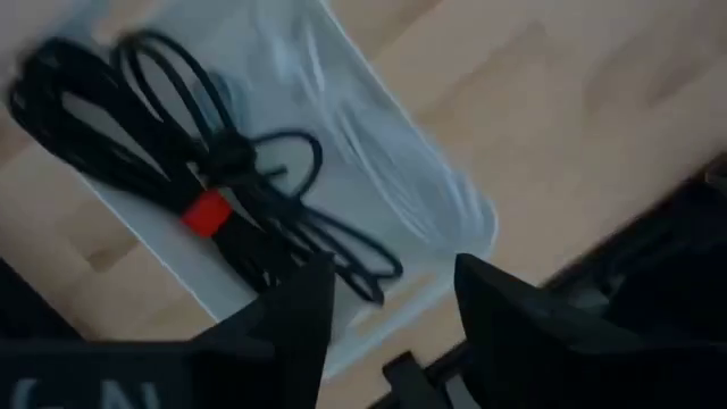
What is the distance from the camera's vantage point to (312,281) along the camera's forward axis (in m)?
0.082

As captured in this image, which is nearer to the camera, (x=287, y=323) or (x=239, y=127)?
(x=287, y=323)

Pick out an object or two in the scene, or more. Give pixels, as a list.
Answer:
- black coiled USB-C cable [172, 149]

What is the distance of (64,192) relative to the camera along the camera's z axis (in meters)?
0.240

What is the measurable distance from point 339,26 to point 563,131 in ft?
0.535

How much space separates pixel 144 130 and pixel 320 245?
0.107 meters

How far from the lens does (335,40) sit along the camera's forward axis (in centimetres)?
22.9

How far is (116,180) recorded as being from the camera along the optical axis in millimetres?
179

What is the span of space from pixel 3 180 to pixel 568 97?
1.226ft

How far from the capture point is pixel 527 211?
10.05 inches

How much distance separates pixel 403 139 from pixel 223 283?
13.7 centimetres

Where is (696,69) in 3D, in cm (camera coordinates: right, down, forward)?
(22.0, -9.2, 24.3)

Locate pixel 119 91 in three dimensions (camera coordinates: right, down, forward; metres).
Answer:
(-0.125, -0.059, 0.184)

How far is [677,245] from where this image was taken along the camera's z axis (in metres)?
0.248

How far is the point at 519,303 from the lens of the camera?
0.238 feet

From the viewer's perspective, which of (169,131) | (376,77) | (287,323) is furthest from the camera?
(376,77)

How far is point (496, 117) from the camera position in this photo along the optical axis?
24.2 cm
